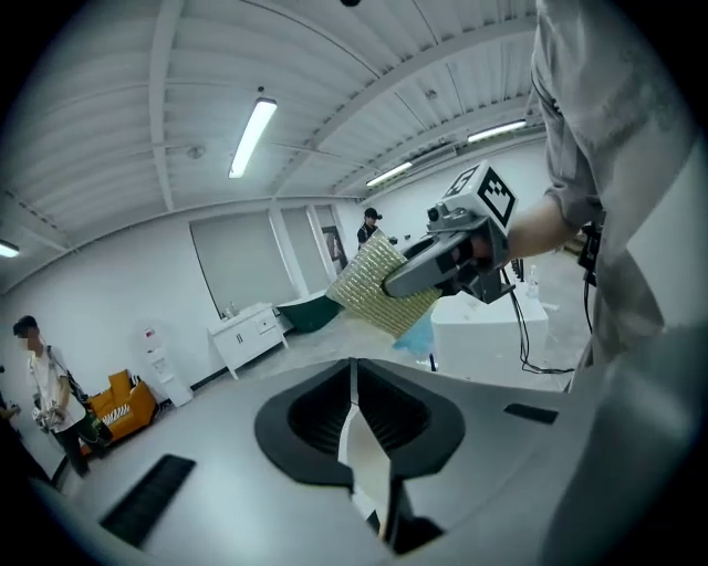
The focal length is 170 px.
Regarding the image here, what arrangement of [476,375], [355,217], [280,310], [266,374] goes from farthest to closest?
[355,217]
[280,310]
[266,374]
[476,375]

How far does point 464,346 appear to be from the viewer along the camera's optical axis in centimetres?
99.1

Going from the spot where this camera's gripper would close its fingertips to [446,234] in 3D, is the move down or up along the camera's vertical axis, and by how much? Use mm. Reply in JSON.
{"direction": "up", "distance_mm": 105}

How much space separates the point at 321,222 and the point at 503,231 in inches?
180.56

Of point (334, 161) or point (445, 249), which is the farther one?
point (334, 161)

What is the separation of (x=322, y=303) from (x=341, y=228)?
97.88 inches

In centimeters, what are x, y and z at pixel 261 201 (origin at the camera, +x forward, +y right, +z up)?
(304.4, -189.1, 160.5)

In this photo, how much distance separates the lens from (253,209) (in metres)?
2.928

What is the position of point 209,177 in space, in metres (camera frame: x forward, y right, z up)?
(1.767, -2.092, 1.488)

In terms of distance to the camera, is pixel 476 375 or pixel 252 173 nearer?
pixel 476 375

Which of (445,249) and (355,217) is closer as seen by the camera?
(445,249)

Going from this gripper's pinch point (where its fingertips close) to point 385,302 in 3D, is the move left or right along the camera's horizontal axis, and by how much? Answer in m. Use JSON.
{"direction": "right", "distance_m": 0.029}

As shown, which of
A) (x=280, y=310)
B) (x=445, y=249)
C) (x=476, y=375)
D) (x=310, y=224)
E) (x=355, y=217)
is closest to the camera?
(x=445, y=249)

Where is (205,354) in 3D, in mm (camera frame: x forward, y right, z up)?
(2052, -2395, -1233)

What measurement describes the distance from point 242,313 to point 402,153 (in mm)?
4186

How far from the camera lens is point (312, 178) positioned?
318.0cm

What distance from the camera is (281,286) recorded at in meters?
3.334

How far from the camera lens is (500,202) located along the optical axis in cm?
13.8

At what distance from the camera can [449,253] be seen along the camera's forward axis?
154 mm

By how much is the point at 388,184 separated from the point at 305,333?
4.490 meters

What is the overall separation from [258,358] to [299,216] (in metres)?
3.186

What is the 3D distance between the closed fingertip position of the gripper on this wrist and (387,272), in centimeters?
9.6

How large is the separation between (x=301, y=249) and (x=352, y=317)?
6.444ft

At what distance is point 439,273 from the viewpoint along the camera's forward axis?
0.158 meters

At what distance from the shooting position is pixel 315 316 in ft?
9.691

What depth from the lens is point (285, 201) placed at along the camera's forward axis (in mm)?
3436

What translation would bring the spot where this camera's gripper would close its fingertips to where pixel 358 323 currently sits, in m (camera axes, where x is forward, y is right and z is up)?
(2.695, 0.100, -0.715)
